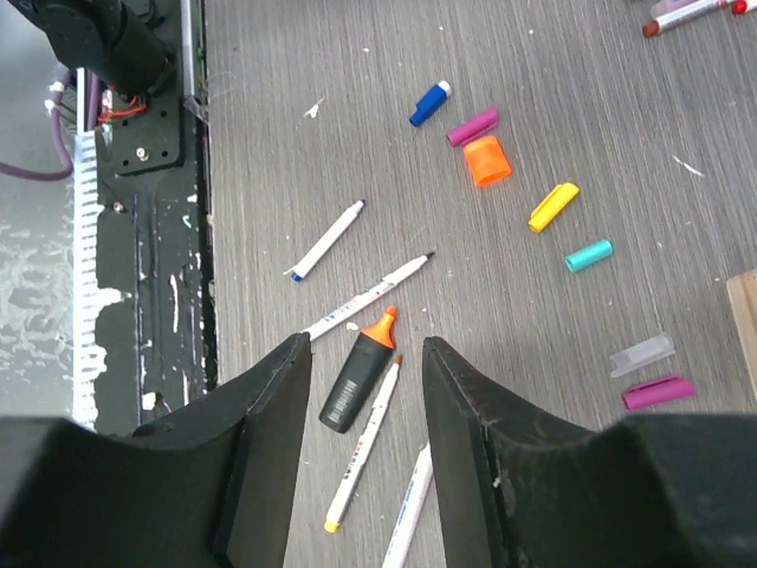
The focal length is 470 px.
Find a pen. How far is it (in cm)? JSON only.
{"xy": [340, 503], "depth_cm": 33.6}
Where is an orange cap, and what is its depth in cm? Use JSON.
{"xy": [487, 165], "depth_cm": 34.4}
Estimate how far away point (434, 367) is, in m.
0.116
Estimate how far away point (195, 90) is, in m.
0.427
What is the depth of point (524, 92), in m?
0.364
